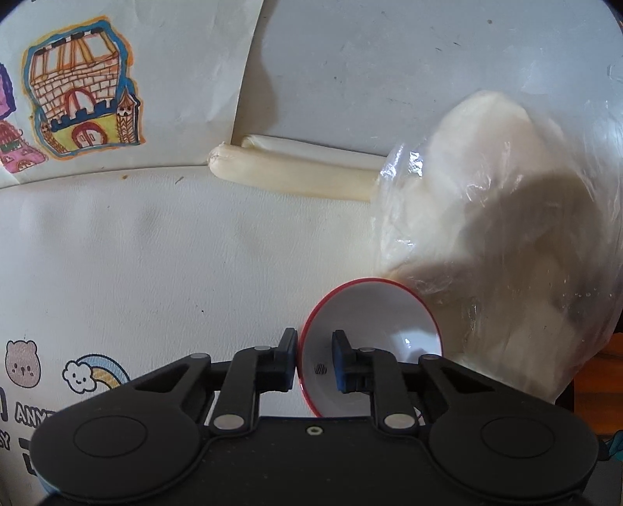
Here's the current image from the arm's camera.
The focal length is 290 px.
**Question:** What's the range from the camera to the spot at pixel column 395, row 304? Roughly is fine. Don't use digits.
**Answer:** sixteen centimetres

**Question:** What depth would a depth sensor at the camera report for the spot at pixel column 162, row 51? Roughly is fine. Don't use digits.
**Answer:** ten centimetres

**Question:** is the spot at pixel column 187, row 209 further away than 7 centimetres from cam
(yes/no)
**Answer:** yes

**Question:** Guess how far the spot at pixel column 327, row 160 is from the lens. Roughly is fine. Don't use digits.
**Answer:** eighteen centimetres

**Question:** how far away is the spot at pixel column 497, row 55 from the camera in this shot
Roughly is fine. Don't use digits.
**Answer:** eleven centimetres

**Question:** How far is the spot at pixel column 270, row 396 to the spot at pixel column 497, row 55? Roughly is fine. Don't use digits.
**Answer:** twenty-four centimetres

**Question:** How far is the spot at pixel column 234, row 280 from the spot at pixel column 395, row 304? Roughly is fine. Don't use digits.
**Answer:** nine centimetres

